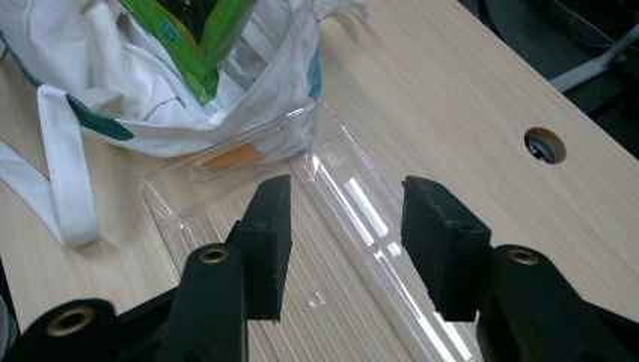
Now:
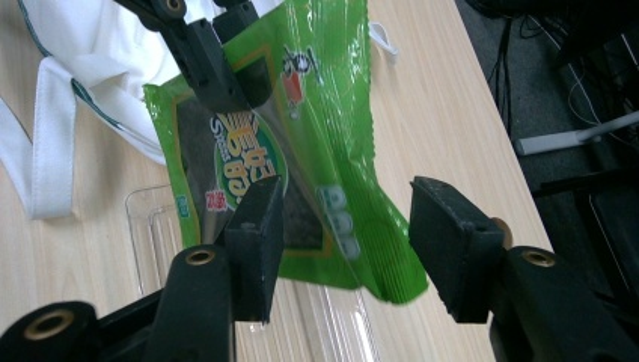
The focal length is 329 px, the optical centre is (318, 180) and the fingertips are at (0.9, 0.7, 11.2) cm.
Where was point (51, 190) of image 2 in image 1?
[75, 210]
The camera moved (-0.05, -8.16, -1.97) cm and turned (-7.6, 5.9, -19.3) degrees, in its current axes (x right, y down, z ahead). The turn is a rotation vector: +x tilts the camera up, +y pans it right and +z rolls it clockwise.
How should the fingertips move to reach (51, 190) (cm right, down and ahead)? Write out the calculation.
In image 1: (75, 210)
Lens distortion: small
Corrected for the turn = (75, 210) rotated by (7.6, -5.9, 19.3) degrees = (27, 71)
Parallax in y = 71 − 190 = -119 px
Pixels from centre = 71 − 180 = -109 px
Depth = (focal length × move down − pixels from centre × move ahead) ÷ parallax = (329 × (-8.16) − (-109) × (-1.97)) ÷ (-119) = (-2684.64 − 214.73) ÷ (-119) = -2899.37 ÷ (-119) = 24.4 cm
Right of the camera ≈ -20.0 cm
Down from the camera ≈ 0.8 cm
From the fingertips = (right, down, depth) − fingertips = (-20.0, 0.8, 24.4) − (0.9, 0.7, 11.2) = (-20.9, 0.1, 13.2) cm
Between the fingers? no
